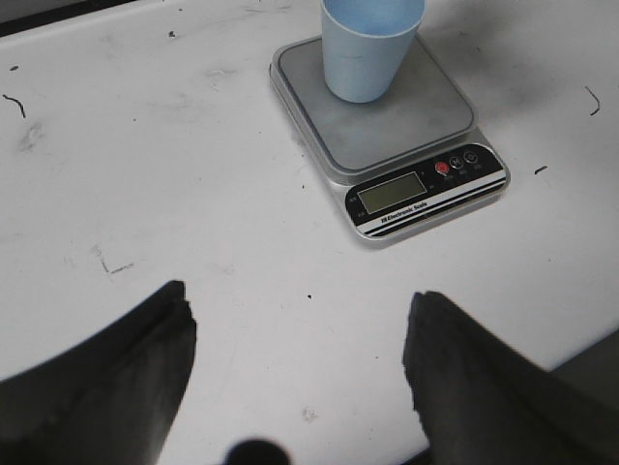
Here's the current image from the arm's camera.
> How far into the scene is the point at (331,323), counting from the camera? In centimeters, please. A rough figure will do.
In camera coordinates, the point at (331,323) has a depth of 35 centimeters.
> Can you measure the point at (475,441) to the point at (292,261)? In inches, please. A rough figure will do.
Taking depth into account, the point at (475,441) and the point at (292,261) are 11 inches apart.
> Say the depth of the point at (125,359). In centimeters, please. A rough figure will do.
The camera is separated from the point at (125,359) by 8 centimeters.
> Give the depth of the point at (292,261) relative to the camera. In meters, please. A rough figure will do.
From the lens, the point at (292,261) is about 0.37 meters away.
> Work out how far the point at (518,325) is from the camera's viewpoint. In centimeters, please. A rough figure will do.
From the lens, the point at (518,325) is about 36 centimeters away.
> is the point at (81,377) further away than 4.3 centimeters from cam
Yep
